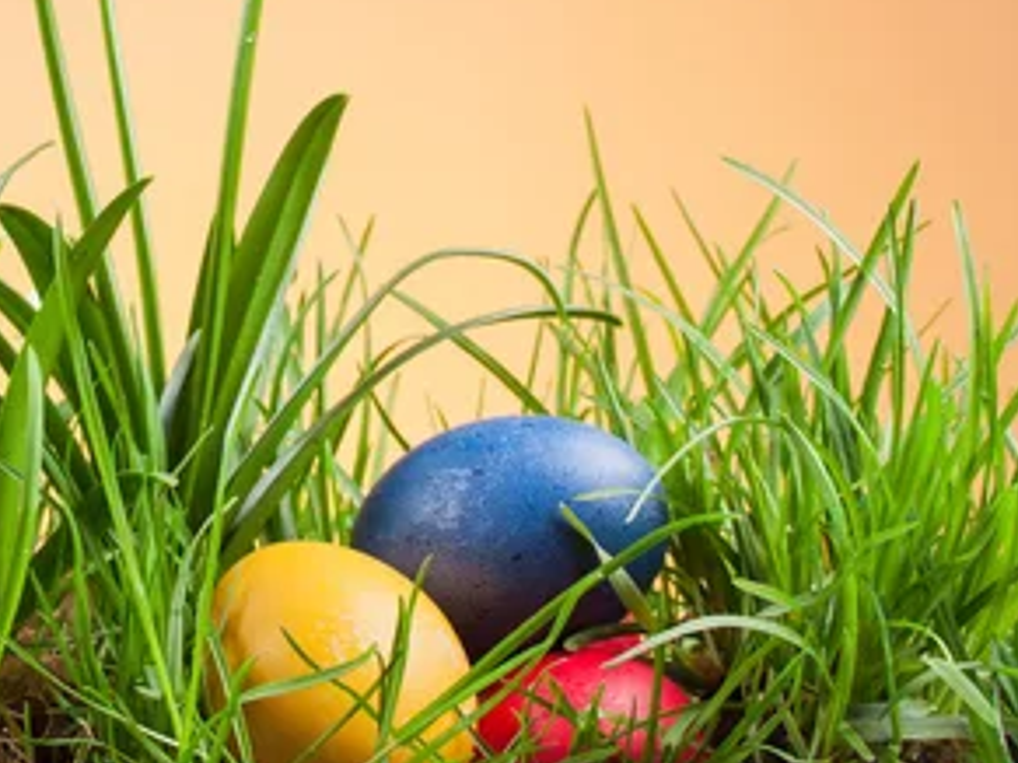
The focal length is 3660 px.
What would a ruler say the blue egg near [512, 519] is, lengthwise? In cm, please. Roughly is fine. Reply in plain English.
close to 6 cm
Tell me if the blue egg near [512, 519] would slide into a 6 cm opening without touching the sides. (yes/no)
yes
From the camera, how far is the red egg near [589, 712]? In cm, please. Roughly is fine. Reply in plain English.
It's roughly 63 cm from the lens.
